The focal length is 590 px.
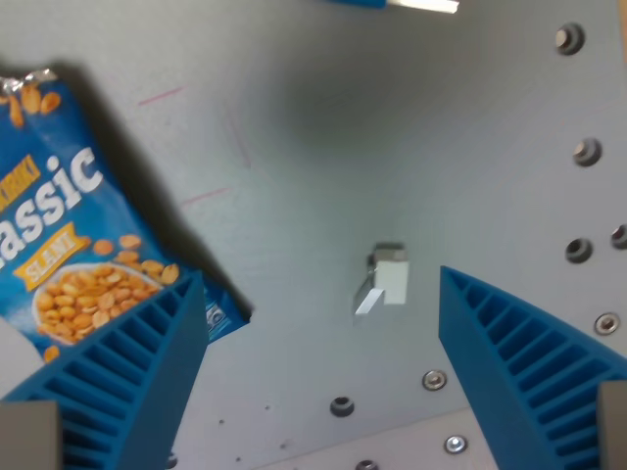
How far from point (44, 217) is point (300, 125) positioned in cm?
16.1

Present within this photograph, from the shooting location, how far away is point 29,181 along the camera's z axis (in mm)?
342

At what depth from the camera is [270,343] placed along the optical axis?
43.0 cm

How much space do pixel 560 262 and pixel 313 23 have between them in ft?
0.760

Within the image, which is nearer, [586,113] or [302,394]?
[586,113]

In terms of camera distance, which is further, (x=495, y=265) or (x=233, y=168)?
(x=495, y=265)

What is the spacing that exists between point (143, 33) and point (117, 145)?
0.070 metres

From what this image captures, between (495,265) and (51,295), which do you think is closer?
(51,295)

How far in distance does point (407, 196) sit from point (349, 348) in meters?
0.122

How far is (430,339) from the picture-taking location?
432 millimetres

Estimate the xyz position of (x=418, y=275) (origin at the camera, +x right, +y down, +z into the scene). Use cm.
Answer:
(7.1, 2.4, 41.2)

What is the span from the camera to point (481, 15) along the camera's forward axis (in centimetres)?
34.6

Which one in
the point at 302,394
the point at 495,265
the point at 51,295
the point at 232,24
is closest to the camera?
the point at 232,24

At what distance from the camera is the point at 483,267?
1.350 ft

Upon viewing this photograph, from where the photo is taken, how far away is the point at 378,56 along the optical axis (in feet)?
1.160

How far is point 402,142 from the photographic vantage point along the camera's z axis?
1.230 ft

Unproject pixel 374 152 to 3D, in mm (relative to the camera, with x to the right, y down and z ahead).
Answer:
(37, -57, 377)

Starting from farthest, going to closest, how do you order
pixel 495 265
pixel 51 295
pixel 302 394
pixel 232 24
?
pixel 302 394
pixel 495 265
pixel 51 295
pixel 232 24

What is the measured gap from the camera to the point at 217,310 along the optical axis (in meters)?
0.397

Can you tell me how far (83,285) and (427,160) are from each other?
229 millimetres

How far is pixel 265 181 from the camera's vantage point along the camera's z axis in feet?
1.254

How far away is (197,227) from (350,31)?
0.157 m

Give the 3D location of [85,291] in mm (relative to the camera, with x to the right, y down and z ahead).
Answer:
(-143, 31, 368)
